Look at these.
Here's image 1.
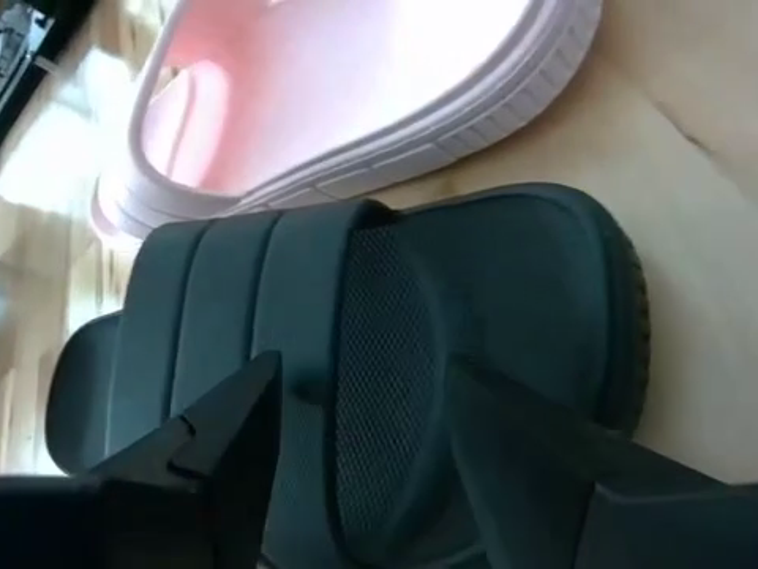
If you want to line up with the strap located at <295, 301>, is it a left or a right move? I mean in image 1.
Left.

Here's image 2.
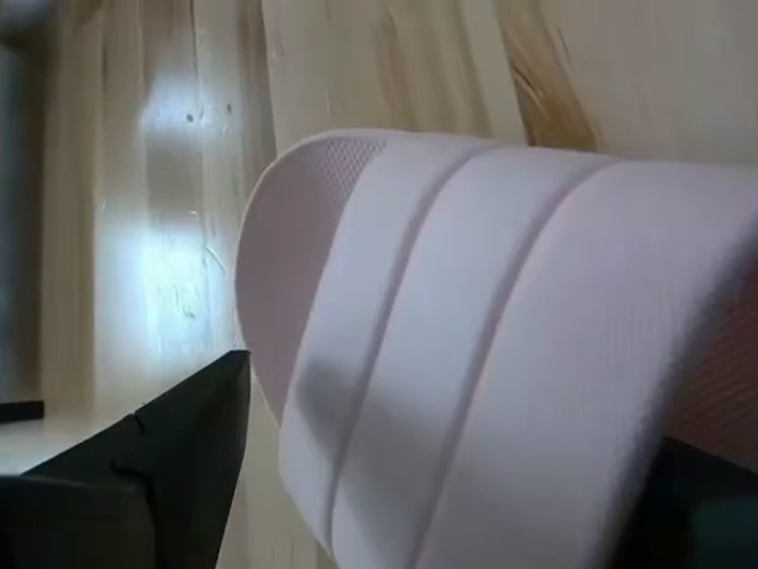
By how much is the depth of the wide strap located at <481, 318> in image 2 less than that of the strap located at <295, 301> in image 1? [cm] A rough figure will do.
4 cm.

